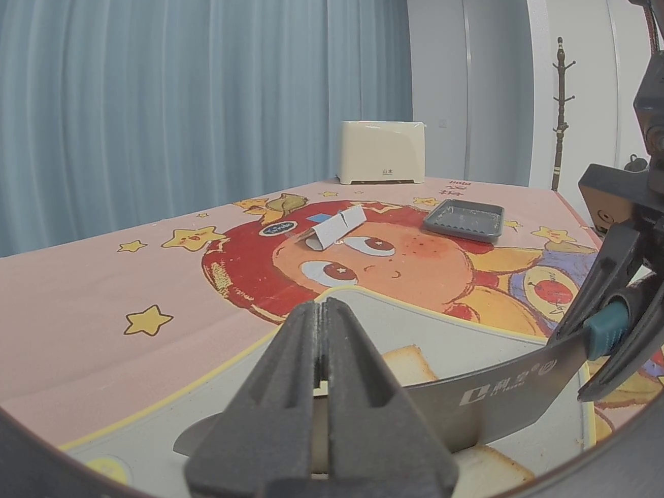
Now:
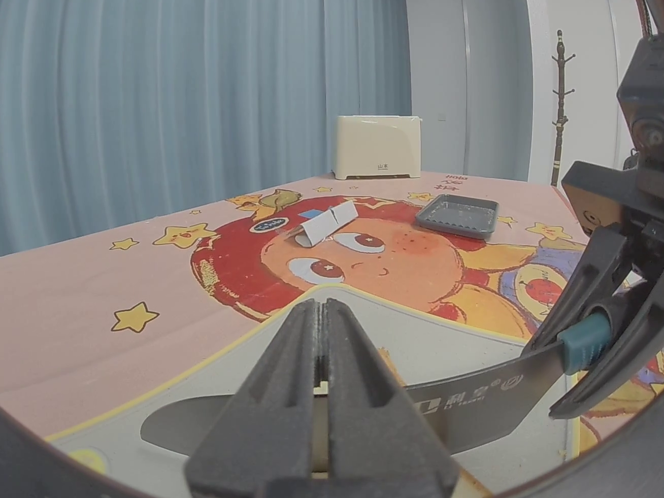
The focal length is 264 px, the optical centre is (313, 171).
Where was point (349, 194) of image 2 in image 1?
[355, 198]
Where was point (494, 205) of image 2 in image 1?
[499, 210]
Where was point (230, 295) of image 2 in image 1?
[245, 297]
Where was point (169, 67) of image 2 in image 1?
[174, 70]
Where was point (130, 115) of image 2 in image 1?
[134, 117]
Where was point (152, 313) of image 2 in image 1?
[165, 316]
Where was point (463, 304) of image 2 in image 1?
[476, 305]
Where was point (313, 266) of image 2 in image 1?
[326, 269]
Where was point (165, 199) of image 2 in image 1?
[168, 202]
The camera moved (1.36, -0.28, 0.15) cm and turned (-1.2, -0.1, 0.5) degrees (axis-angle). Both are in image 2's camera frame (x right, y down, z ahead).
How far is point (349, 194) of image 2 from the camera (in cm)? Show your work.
In image 1: (355, 198)
Lens distortion: small
Corrected for the turn = (355, 198) rotated by (1.2, 0.1, -0.5) degrees = (356, 192)
Shift in x = 356 - 349 = 7 px, too small to triangulate
Estimated depth ≈ 51.3 cm
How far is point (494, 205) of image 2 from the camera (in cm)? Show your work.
In image 1: (499, 210)
Lens distortion: too large to triangulate
Estimated depth ≈ 39.3 cm
